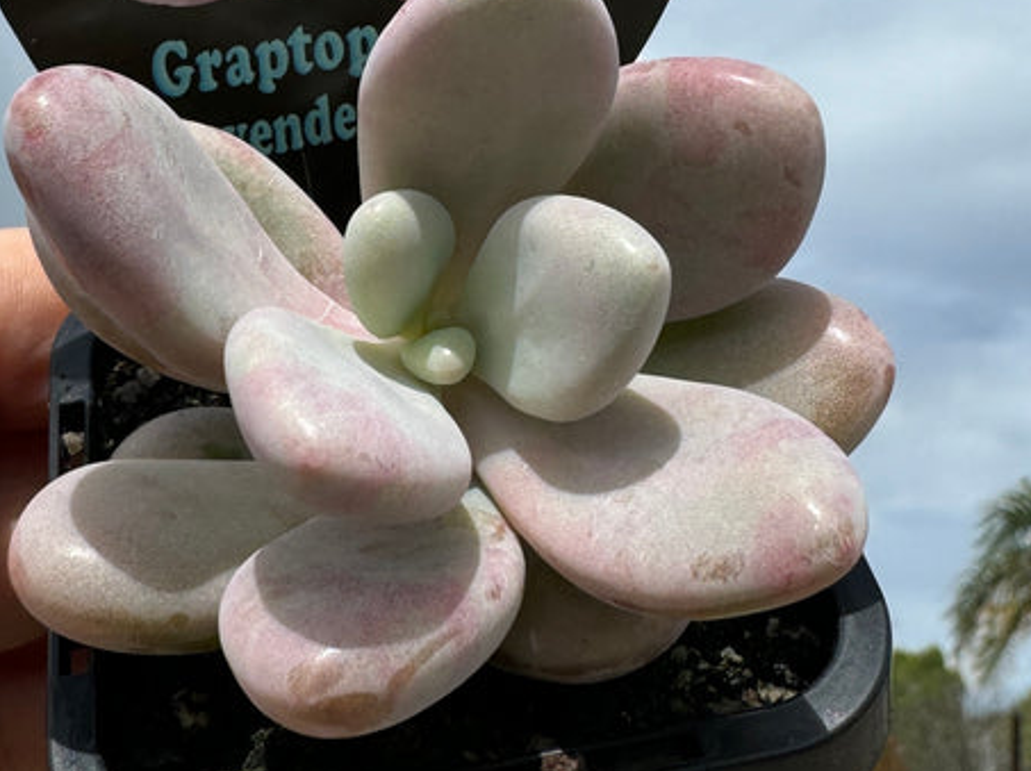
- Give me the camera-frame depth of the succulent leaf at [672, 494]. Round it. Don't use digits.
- Nineteen centimetres
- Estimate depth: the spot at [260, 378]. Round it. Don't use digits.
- Eighteen centimetres
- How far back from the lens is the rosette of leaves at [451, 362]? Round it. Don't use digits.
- Twenty centimetres
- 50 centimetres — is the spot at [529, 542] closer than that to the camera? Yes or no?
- Yes
